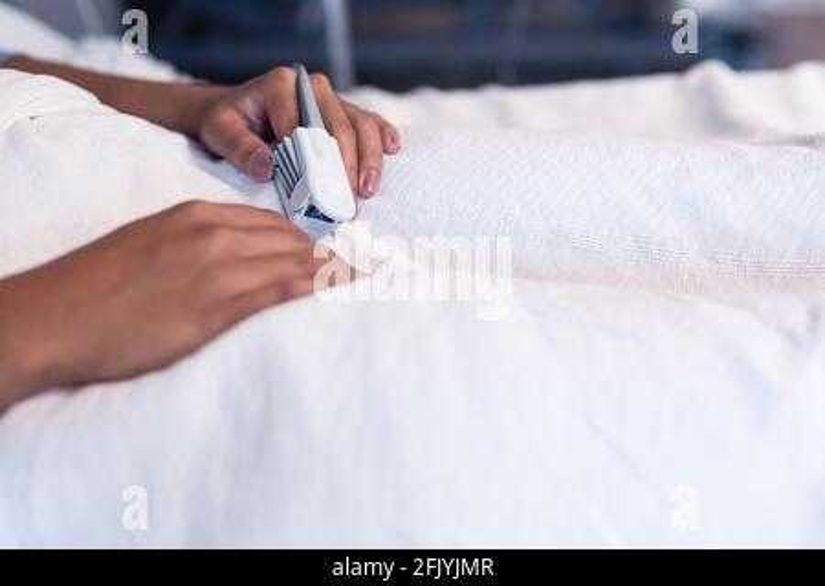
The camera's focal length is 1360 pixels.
(1) I'm trying to figure out if the spot at column 274, row 99 or the spot at column 6, row 489 is closer to the camera. Which?
(a) the spot at column 6, row 489
(b) the spot at column 274, row 99
Solution: a
(2) What's the distance from my viewpoint to the white plastic oximeter clip?
(a) 300.5 centimeters
(b) 66.3 centimeters
(c) 639.5 centimeters
(d) 141.2 centimeters
Solution: b
(3) In this picture, how far from the camera is the spot at column 17, row 407?
(a) 116.8 centimeters
(b) 58.4 centimeters
Solution: b
(4) distance camera the spot at column 695, row 358
(a) 57.2 centimeters
(b) 30.1 centimeters
Solution: a
(5) What's the spatial distance between the spot at column 6, row 489 and the white plastic oximeter clip at column 312, row 171?
(a) 33.3 centimeters
(b) 21.0 centimeters
Solution: b
